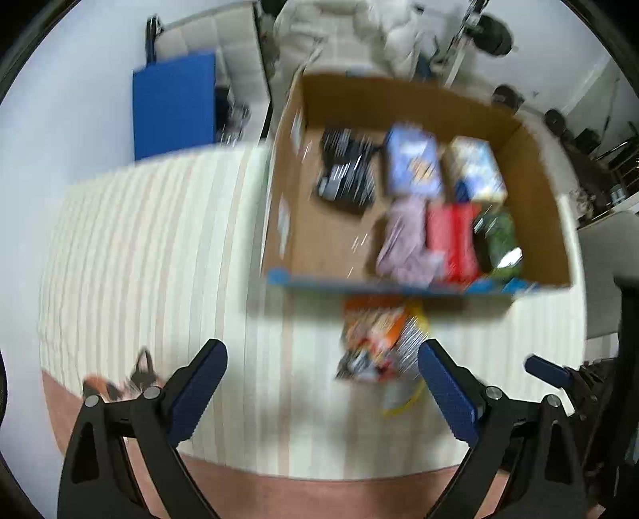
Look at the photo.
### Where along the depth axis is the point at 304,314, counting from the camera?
about 29.0 cm

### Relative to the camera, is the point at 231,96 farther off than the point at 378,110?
yes

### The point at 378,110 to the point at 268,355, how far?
about 36.0 cm

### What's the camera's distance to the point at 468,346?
about 28.3 cm

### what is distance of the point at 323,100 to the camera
about 27.8 cm

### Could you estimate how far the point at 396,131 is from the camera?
about 29.6 cm

